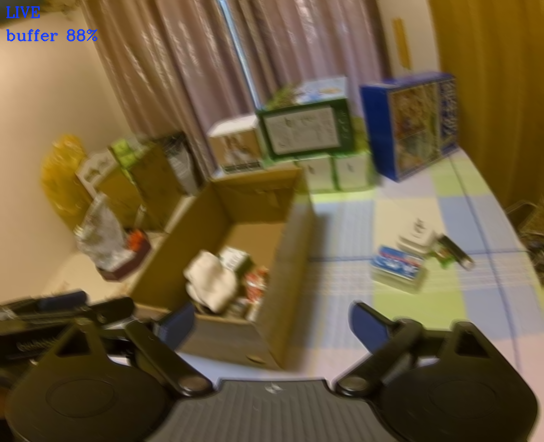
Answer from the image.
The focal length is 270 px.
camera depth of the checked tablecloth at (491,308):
11.6 in
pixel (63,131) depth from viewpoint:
53.7 in
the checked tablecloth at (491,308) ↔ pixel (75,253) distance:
79.2 in
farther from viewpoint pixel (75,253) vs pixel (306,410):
pixel (75,253)
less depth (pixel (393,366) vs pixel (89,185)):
pixel (393,366)
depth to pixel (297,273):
16.7 in
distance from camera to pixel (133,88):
65.6 in
